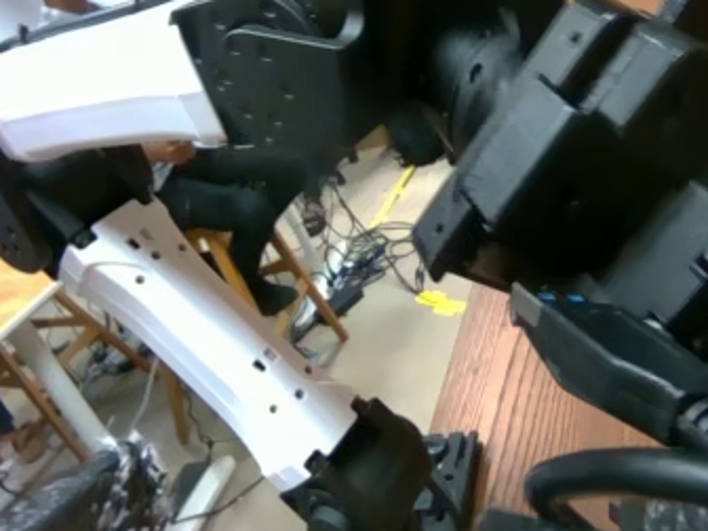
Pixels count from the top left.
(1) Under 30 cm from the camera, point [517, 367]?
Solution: no
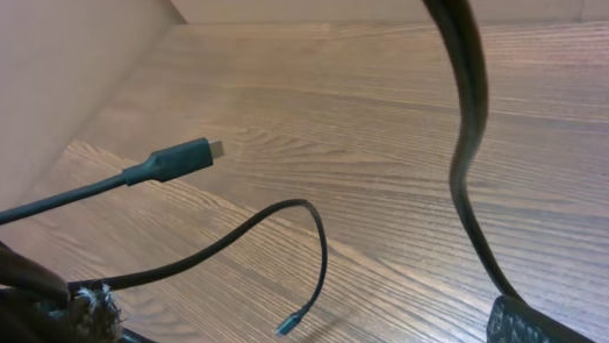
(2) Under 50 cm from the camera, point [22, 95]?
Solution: no
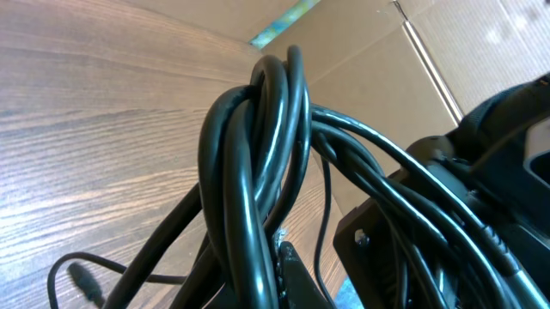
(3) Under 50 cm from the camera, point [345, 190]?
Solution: no
